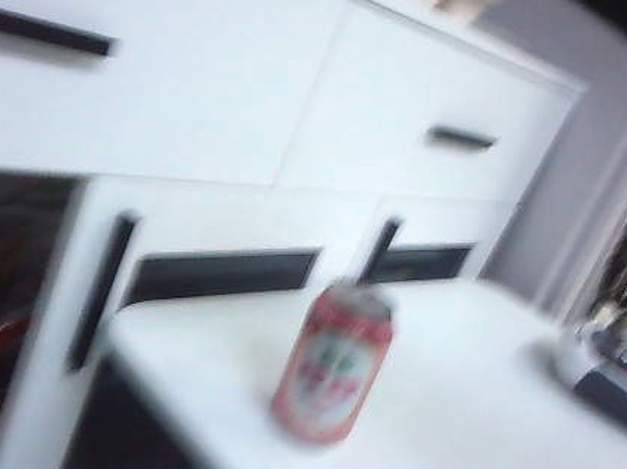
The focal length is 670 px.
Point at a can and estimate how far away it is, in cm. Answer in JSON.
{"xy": [338, 353], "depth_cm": 46.9}
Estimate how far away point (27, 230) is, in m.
0.935
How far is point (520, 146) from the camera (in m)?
0.981
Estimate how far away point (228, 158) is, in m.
0.590
